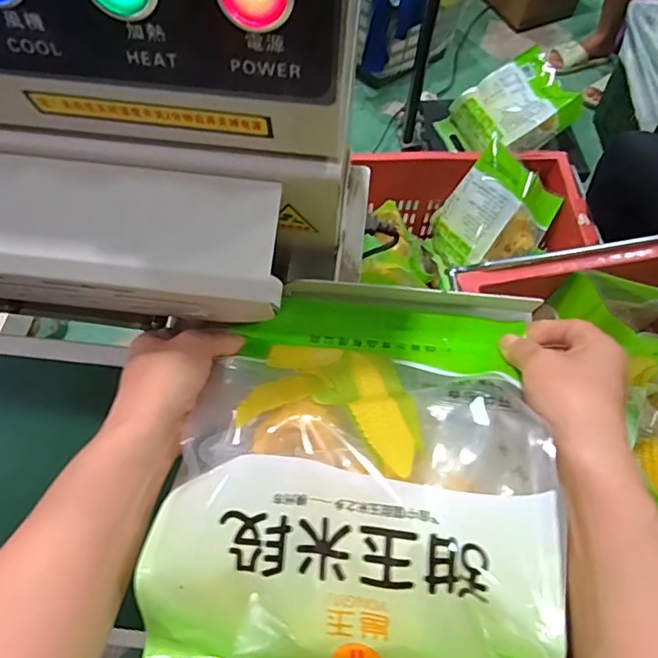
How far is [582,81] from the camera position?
6.074ft

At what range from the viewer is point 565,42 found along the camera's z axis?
1906 millimetres

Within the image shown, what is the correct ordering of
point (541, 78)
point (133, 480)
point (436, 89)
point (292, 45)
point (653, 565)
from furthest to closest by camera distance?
point (436, 89)
point (541, 78)
point (133, 480)
point (653, 565)
point (292, 45)

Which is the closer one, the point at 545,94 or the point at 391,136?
the point at 545,94

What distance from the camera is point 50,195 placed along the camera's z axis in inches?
12.05

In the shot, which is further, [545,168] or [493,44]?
[493,44]

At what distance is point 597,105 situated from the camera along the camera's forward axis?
1.689 m

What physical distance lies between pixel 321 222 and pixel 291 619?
0.766 ft

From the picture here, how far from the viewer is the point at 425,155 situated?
3.853 feet

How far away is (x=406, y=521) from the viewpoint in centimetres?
27.0

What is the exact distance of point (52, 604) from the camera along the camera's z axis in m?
0.265

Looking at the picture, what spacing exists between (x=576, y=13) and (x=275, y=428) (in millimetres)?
2352

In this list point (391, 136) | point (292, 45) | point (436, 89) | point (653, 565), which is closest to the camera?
point (292, 45)

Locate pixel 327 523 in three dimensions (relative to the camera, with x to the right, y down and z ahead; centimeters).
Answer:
(-0.1, 10.0, 28.2)

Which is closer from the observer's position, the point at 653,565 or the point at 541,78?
the point at 653,565

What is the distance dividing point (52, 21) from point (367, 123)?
5.090ft

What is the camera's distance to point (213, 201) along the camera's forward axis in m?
0.299

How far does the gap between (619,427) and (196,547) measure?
0.240m

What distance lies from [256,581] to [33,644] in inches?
4.14

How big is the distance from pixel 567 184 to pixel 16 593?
1.196m

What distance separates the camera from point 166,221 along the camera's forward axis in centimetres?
29.7

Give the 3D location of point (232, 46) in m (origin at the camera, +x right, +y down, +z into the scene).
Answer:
(-0.040, -0.118, 0.227)

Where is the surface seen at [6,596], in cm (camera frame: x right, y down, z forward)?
(-15.5, 12.9, 26.3)
